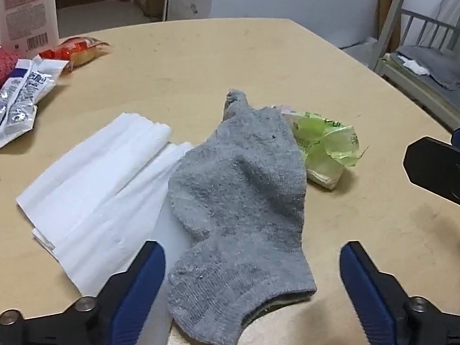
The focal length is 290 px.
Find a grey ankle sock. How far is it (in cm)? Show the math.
Position in the image: (240, 213)
Edges: (178, 221), (304, 221)
Apparent span = 304 - 178 = 126 px
Real span ≈ 6.8 cm
Depth = focal length · real span / apparent span = 290 · 6.8 / 126 = 15.7 cm
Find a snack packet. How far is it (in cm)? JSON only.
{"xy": [79, 52], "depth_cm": 26.5}
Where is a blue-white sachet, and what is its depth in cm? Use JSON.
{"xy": [13, 109], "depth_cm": 18.3}
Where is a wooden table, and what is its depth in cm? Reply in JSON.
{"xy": [382, 132], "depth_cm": 27.8}
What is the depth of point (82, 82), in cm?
25.5
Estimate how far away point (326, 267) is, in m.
0.160
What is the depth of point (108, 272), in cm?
12.6
